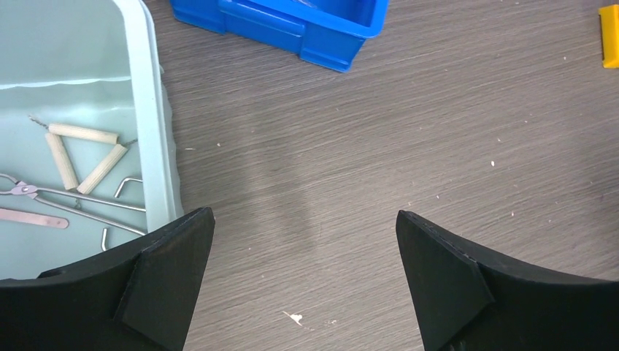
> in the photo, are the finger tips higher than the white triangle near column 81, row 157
No.
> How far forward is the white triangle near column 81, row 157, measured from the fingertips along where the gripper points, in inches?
4.7 in ahead.
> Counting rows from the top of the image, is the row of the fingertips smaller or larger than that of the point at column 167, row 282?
The row number is smaller for the fingertips.
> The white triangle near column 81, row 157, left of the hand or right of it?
Confirmed: left.
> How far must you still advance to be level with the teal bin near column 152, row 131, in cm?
4.6 cm more.
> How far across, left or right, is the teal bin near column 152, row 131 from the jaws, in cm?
Maybe 8.1 cm to the left.
